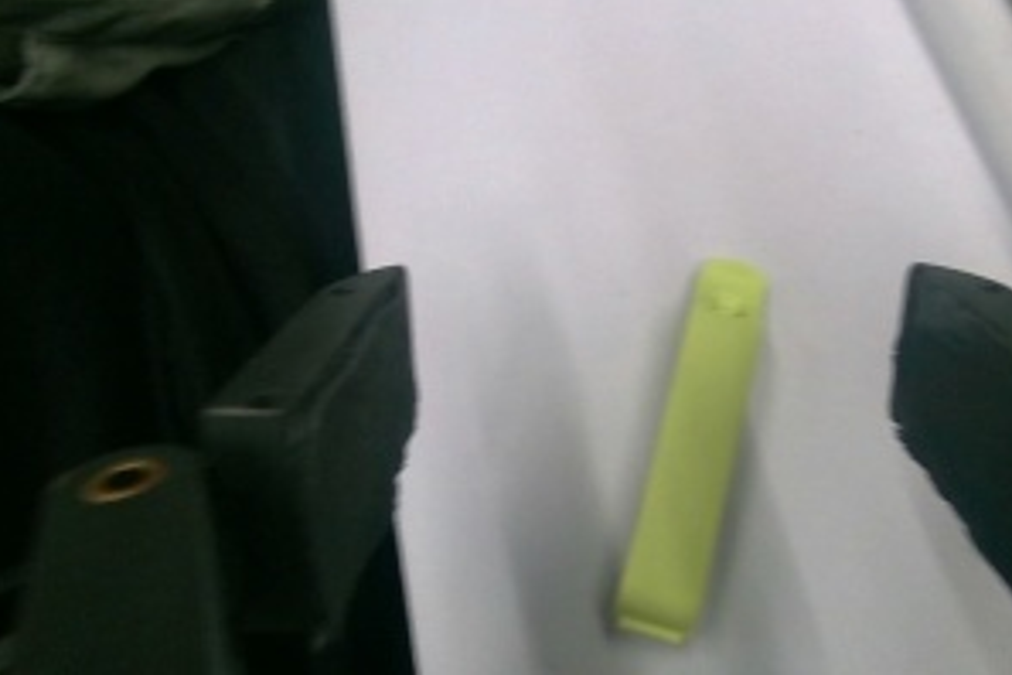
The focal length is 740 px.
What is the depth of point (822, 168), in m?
0.15
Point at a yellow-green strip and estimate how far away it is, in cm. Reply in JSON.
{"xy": [696, 448], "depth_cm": 12.9}
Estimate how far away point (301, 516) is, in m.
0.07
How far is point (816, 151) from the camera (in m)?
0.15
